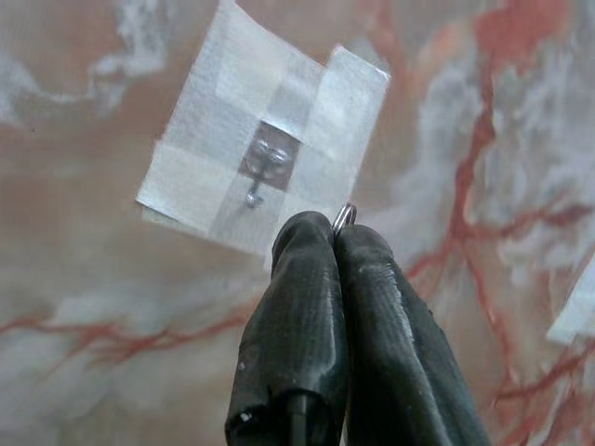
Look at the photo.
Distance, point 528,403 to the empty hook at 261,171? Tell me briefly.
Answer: The straight-line distance between point 528,403 and the empty hook at 261,171 is 291 mm.
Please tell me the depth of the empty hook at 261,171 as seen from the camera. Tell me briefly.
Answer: From the viewpoint of this photo, the empty hook at 261,171 is 179 mm away.
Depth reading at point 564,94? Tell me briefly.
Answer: The depth of point 564,94 is 226 mm.
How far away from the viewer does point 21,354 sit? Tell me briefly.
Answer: The depth of point 21,354 is 169 mm.
